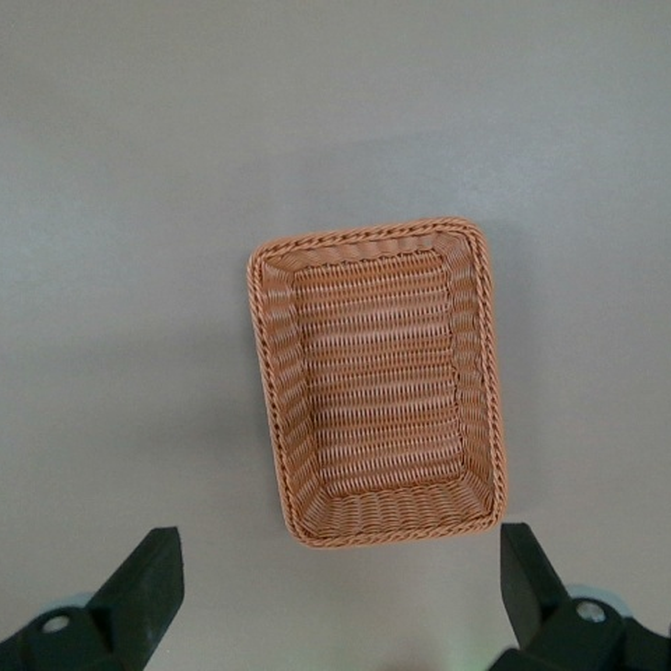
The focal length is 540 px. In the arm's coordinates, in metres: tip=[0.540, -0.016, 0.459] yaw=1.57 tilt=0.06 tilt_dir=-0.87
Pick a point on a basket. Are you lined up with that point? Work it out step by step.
Basket: at (372, 318)
Spot straight below the gripper: (383, 328)
Gap right in the picture ≈ -0.012 m
Gap up in the picture ≈ 0.012 m
Picture right, in the arm's axes = (cos(yaw), sin(yaw)) = (cos(1.57), sin(1.57)) = (0.001, 1.000)
Picture up, in the arm's axes = (-sin(yaw), cos(yaw)) = (-1.000, 0.001)
Move = gap right × picture right + gap up × picture up = -0.012 × (0.001, 1.000) + 0.012 × (-1.000, 0.001) = (-0.012, -0.012) m
Goal = tip + move = (0.540, -0.016) + (-0.012, -0.012) = (0.528, -0.028) m
Length of the move = √((-0.012)² + (-0.012)²) = 0.017 m
Lined up (within 0.02 m)? 0.017 < 0.02, so yes
